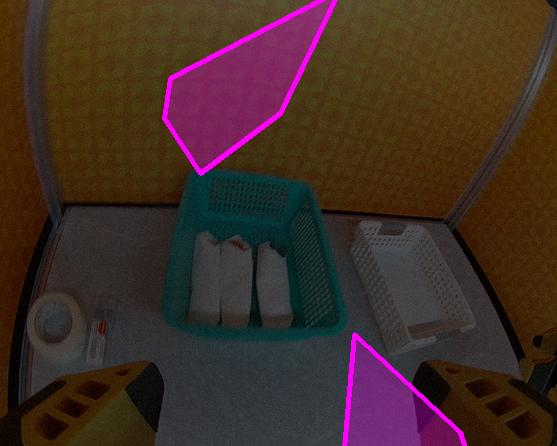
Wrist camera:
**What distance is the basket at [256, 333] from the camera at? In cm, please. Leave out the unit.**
36.0

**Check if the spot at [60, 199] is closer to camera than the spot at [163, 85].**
No.

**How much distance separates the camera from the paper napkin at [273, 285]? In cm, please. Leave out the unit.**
51.3

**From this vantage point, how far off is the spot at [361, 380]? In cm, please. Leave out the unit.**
44.8

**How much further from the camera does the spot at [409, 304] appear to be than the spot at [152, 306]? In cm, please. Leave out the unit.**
14.0

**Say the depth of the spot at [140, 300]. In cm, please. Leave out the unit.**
45.2

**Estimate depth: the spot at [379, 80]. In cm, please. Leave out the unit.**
52.2

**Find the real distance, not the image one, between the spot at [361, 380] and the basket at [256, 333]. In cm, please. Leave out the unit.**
23.1

